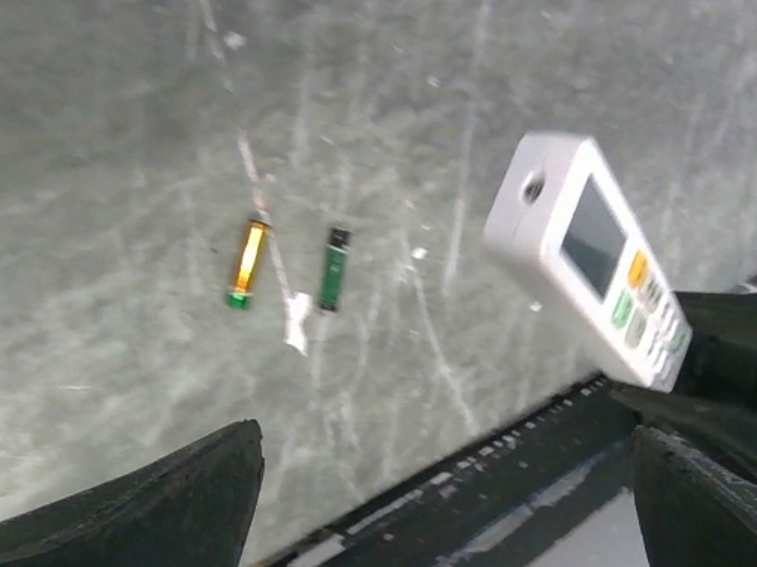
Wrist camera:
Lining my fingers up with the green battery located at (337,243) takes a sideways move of 6 centimetres left.
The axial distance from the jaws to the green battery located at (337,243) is 18 centimetres.
